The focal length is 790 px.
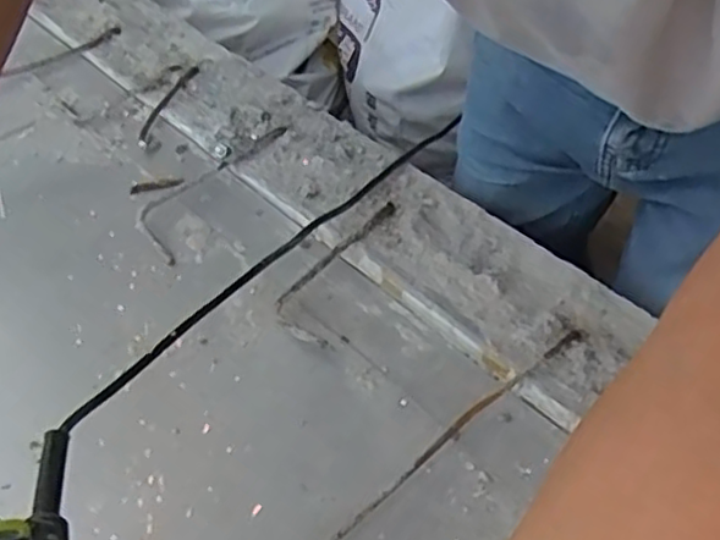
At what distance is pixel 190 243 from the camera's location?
70.1 cm

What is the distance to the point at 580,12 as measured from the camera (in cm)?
27.8

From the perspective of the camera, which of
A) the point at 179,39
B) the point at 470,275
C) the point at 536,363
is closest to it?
the point at 536,363

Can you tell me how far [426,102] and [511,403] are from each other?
535 mm

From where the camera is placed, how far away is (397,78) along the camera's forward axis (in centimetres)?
100.6

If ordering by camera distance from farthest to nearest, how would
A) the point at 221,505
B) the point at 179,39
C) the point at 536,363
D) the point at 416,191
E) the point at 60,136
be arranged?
the point at 179,39 > the point at 60,136 > the point at 416,191 > the point at 536,363 > the point at 221,505

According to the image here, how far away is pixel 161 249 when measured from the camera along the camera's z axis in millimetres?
691

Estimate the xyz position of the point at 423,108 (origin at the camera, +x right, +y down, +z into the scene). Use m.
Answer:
(0.081, -0.207, 1.009)

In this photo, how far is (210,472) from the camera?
0.541 m

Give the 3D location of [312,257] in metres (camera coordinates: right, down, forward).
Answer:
(-0.042, -0.011, 0.683)

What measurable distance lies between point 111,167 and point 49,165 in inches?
2.62

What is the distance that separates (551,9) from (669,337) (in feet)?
0.427

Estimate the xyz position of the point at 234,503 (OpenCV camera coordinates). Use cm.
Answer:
(-8.5, 15.8, 52.8)

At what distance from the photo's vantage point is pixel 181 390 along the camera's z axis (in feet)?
1.920

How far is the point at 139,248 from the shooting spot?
688 millimetres

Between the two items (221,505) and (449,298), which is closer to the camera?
(221,505)

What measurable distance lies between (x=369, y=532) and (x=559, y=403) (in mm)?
162

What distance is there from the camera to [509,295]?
63.2 centimetres

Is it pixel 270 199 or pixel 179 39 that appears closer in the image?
pixel 270 199

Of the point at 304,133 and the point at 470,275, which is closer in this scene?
the point at 470,275

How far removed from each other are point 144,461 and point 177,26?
0.581 m

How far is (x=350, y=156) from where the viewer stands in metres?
0.756

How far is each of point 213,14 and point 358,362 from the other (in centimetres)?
64.0
